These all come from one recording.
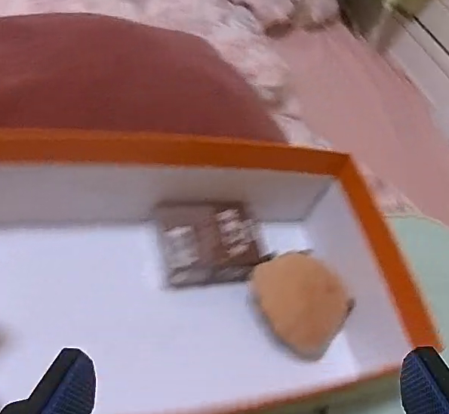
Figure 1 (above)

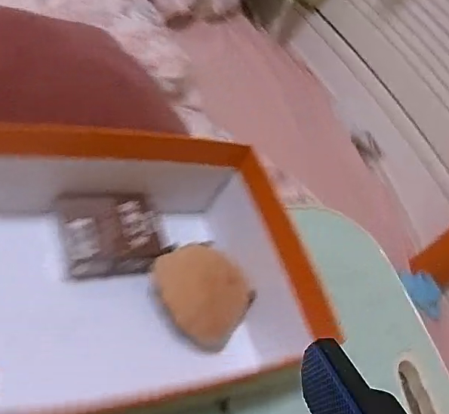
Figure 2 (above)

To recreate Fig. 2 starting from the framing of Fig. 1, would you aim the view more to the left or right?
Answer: right
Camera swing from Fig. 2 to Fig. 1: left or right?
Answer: left
